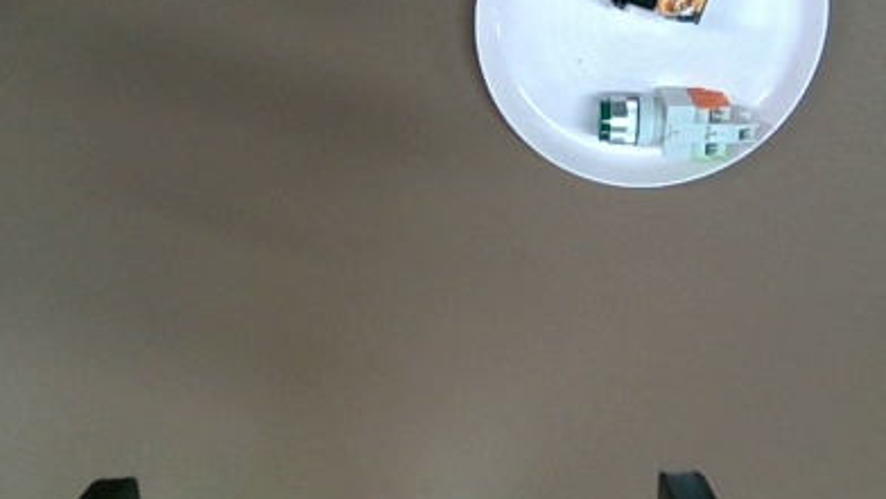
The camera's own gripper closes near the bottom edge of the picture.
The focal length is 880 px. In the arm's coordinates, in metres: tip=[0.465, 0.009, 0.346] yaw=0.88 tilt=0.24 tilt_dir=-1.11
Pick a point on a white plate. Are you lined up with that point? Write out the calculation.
White plate: at (554, 44)
Going straight down, the gripper lands at: (490, 81)
Gap right in the image ≈ 0.035 m
Gap up in the image ≈ 0.017 m
Image right, in the arm's axes = (cos(yaw), sin(yaw)) = (cos(0.88), sin(0.88)) = (0.637, 0.771)
Image up, in the arm's axes = (-sin(yaw), cos(yaw)) = (-0.771, 0.637)
Move = gap right × image right + gap up × image up = 0.035 × (0.637, 0.771) + 0.017 × (-0.771, 0.637) = (0.009, 0.038) m
Goal = tip + move = (0.465, 0.009) + (0.009, 0.038) = (0.474, 0.047) m
Length of the move = √(0.009² + 0.038²) = 0.039 m
Lined up (within 0.02 m)? 0.039 ≥ 0.02, so no
